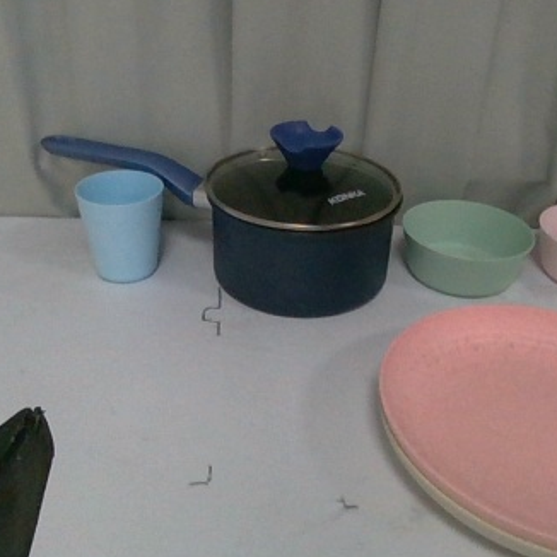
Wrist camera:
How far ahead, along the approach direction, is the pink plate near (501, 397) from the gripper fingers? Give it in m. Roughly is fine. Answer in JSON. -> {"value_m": 0.29}
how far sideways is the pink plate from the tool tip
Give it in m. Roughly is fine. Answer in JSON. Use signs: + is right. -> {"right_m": 0.16}
